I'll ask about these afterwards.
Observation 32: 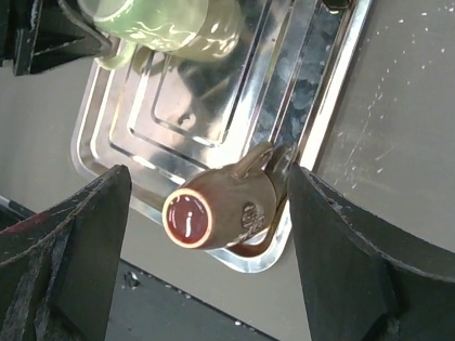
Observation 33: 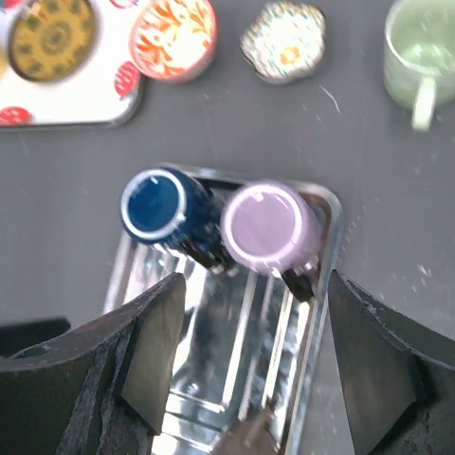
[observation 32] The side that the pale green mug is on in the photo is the left.
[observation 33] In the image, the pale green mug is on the right.
